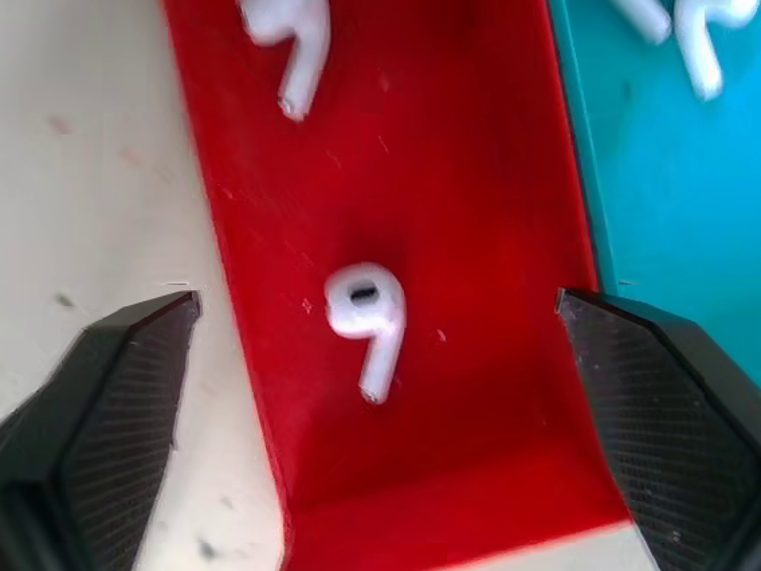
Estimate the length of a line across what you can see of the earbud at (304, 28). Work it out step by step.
Real size ≈ 1.8 cm
Opposite edges: (266, 45), (329, 17)
Size in the image = √((329 - 266)² + (45 - 17)²) = 69 px
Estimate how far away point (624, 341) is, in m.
0.081
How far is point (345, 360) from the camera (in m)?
0.142
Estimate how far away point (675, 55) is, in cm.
14.0
